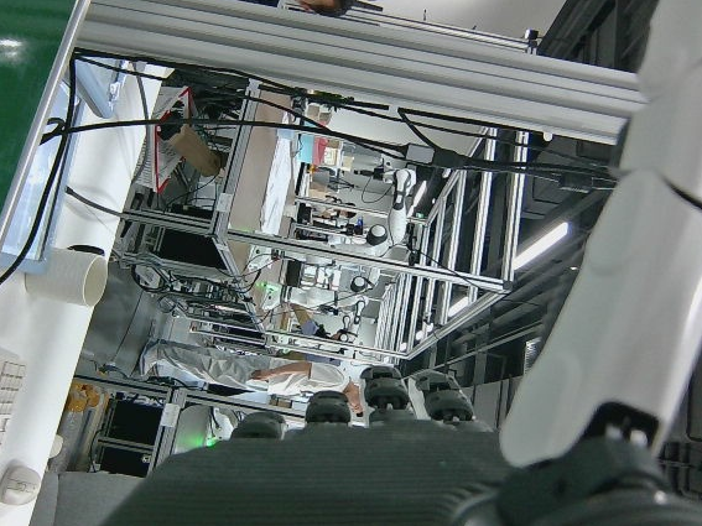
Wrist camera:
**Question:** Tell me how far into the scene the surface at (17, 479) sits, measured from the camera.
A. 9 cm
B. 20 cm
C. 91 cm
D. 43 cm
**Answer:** C.

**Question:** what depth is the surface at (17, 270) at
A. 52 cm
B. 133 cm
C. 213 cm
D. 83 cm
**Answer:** D.

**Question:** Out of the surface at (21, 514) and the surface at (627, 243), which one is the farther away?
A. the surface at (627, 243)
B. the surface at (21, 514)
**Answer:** B.

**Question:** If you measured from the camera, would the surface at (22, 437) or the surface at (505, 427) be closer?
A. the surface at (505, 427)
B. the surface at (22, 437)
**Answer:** A.

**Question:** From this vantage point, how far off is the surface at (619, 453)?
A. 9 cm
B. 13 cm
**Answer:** A.

